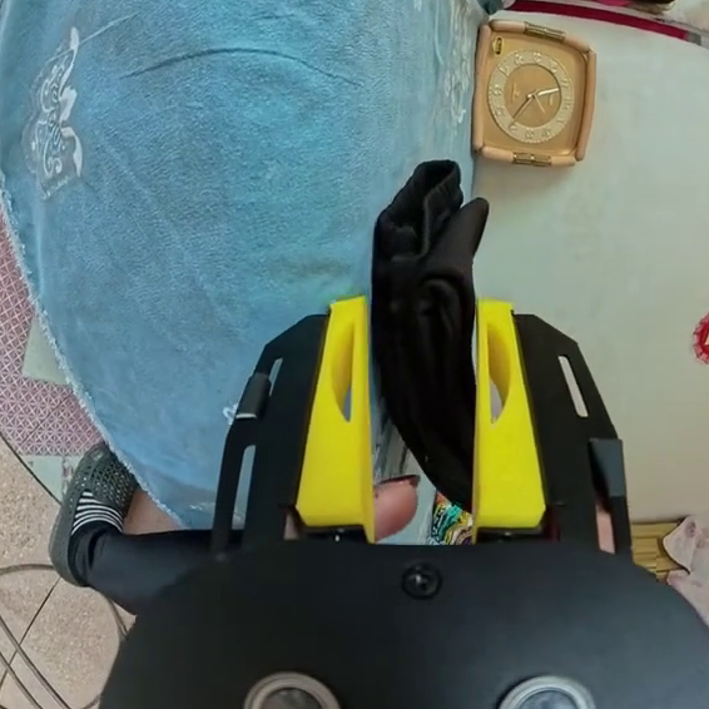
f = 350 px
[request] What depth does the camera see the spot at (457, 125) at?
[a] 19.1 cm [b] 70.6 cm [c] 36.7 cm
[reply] b
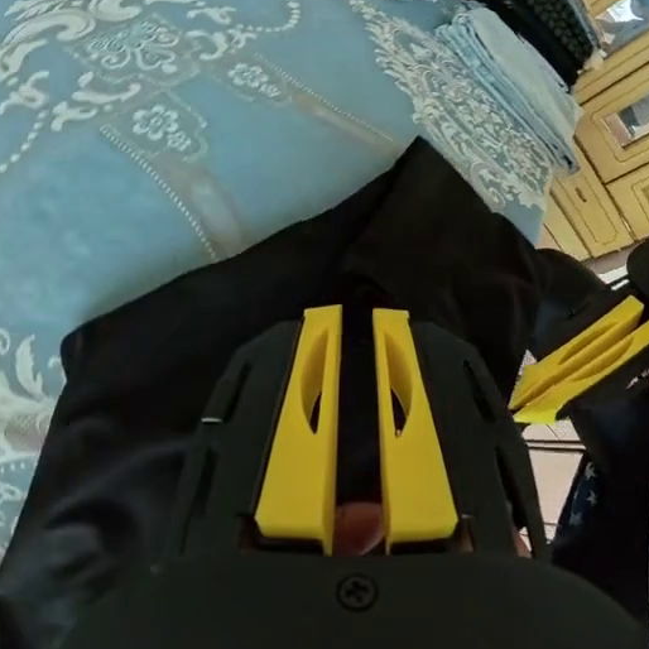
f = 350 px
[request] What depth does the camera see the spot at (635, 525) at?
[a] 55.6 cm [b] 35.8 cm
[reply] b
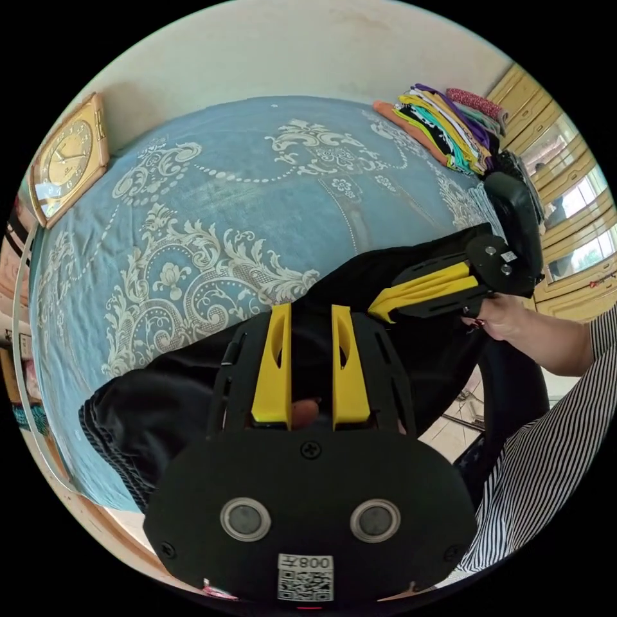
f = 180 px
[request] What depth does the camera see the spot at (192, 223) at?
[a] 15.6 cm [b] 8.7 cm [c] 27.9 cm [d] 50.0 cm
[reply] c
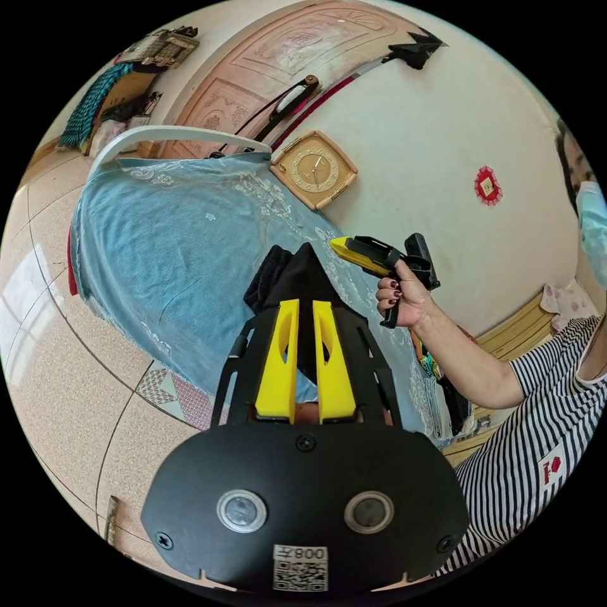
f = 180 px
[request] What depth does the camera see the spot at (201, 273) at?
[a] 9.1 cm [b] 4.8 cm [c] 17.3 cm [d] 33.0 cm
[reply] d
